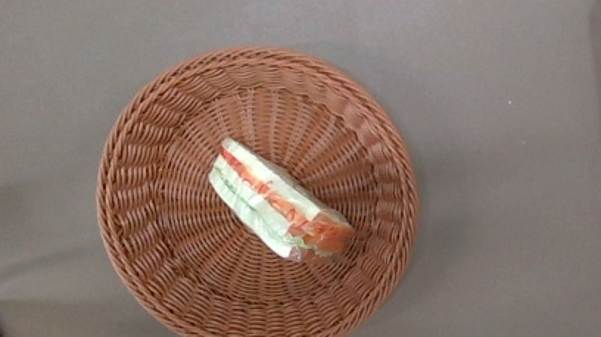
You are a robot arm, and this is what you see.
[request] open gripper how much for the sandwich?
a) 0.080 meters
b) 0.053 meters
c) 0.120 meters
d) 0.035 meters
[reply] b
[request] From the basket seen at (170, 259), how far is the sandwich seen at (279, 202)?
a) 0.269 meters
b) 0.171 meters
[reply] b
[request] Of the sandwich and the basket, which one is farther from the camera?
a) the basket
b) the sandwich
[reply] a
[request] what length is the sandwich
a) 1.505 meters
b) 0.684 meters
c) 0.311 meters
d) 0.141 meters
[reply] d
